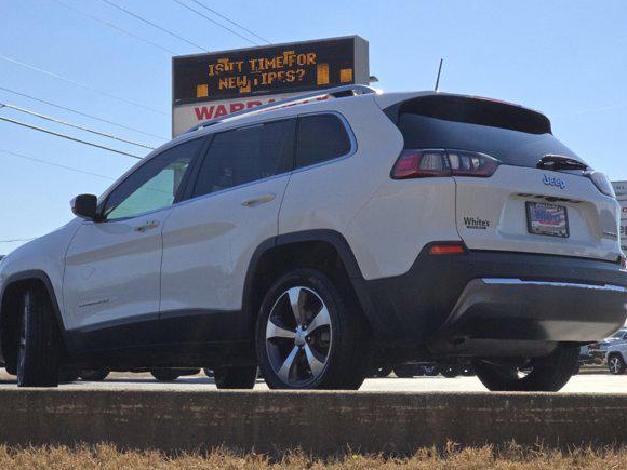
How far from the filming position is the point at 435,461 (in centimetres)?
419

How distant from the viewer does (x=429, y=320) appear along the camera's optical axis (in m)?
5.50

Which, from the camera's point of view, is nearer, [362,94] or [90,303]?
[362,94]

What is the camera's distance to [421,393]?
4515mm

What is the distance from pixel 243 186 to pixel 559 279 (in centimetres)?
205

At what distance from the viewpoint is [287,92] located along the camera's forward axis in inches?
965

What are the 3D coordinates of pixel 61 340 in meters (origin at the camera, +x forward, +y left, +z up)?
(7.95, 1.96, -0.82)

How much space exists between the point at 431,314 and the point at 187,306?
6.13ft

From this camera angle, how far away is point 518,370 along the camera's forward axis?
283 inches

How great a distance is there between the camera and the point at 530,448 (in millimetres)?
4307

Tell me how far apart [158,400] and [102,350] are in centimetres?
266

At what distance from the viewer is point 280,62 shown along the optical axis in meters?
24.7

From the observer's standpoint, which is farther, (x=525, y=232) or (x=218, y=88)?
(x=218, y=88)

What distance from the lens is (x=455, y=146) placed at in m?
5.77

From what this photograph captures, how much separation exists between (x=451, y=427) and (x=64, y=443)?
1.91 meters

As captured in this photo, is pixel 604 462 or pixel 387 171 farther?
pixel 387 171

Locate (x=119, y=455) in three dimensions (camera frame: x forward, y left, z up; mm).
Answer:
(4651, 878, -998)

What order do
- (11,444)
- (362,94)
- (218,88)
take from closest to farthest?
(11,444) < (362,94) < (218,88)

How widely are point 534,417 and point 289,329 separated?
196 centimetres

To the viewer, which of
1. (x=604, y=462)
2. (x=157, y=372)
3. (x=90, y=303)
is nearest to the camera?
(x=604, y=462)

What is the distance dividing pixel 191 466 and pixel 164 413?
500 millimetres

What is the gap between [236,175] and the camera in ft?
22.1

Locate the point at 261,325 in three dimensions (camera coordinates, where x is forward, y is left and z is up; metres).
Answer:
(6.14, 0.31, -0.54)
